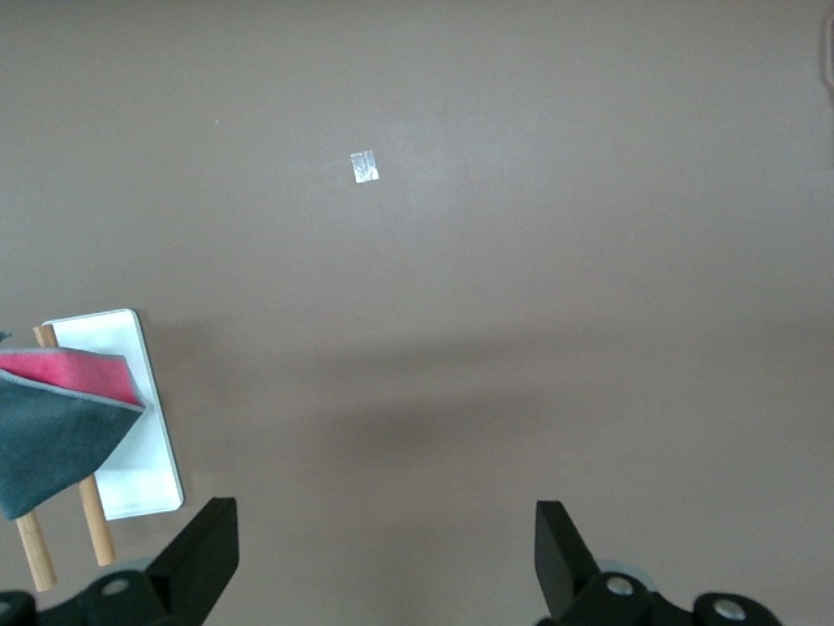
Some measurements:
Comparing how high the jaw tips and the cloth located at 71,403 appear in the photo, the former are lower.
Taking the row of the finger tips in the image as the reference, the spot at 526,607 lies below it.
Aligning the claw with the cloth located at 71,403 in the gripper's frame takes 313 mm left and 42 mm down.
